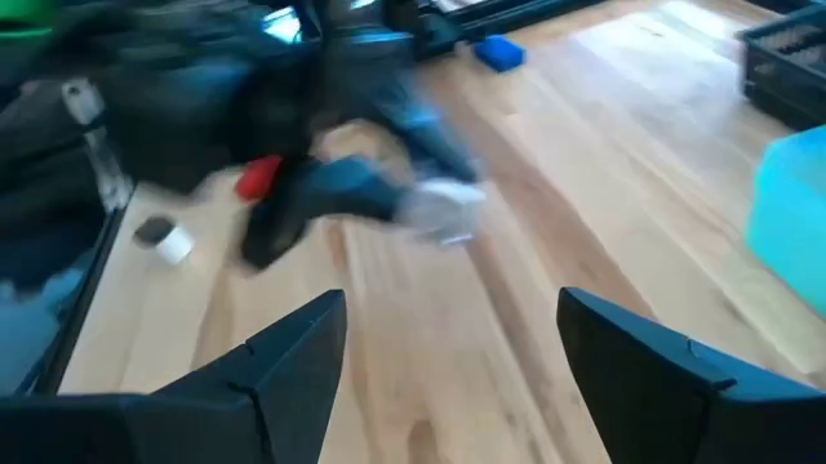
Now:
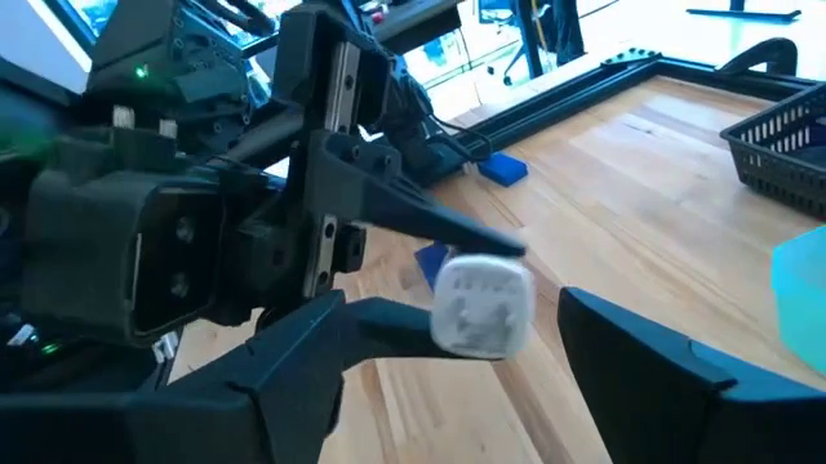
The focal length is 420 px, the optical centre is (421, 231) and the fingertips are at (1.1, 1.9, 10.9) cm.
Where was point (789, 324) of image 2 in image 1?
[761, 223]
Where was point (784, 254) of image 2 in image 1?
[778, 152]
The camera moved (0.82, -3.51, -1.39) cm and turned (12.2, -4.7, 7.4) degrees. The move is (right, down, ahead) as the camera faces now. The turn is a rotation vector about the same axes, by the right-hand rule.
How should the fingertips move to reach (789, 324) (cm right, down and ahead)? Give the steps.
Same point in image 1: (761, 223)
Lens distortion: small
Without the rotation = (761, 223) rotated by (-12.2, 4.7, -7.4) degrees = (827, 266)
Parallax in y = 266 - 324 = -58 px
Pixels from centre = 266 - 231 = 35 px
Depth = (focal length * move down - pixels from centre * move ahead) / parallax = (420 * (-3.51) - 35 * (-1.39)) / (-58) = (-1474.2 - (-48.65)) / (-58) = -1425.55 / (-58) = 24.6 cm
Right of the camera ~ 21.8 cm
Down from the camera ~ 5.5 cm
From the fingertips = (right, down, depth) - fingertips = (21.8, 5.5, 24.6) - (1.1, 1.9, 10.9) = (20.7, 3.6, 13.7) cm
Between the fingers? no
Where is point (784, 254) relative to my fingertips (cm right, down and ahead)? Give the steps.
Same point in image 1: (778, 152)
Lens distortion: small
Without the rotation = (778, 152) rotated by (-12.2, 4.7, -7.4) degrees = (821, 190)
Parallax in y = 190 - 254 = -64 px
Pixels from centre = 190 - 231 = -41 px
Depth = (focal length * move down - pixels from centre * move ahead) / parallax = (420 * (-3.51) - (-41) * (-1.39)) / (-64) = (-1474.2 - 56.99) / (-64) = -1531.19 / (-64) = 23.9 cm
Right of the camera ~ 20.9 cm
Down from the camera ~ 1.3 cm
From the fingertips = (right, down, depth) - fingertips = (20.9, 1.3, 23.9) - (1.1, 1.9, 10.9) = (19.8, -0.6, 13.0) cm
Between the fingers? no
